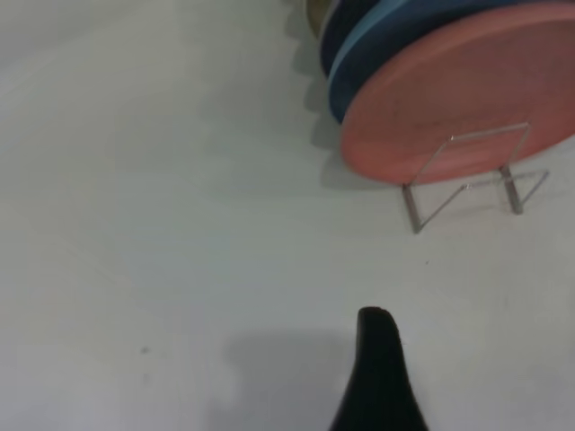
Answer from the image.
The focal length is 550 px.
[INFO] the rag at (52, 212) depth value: no rag in view
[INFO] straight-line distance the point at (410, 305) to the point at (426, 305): 13 millimetres
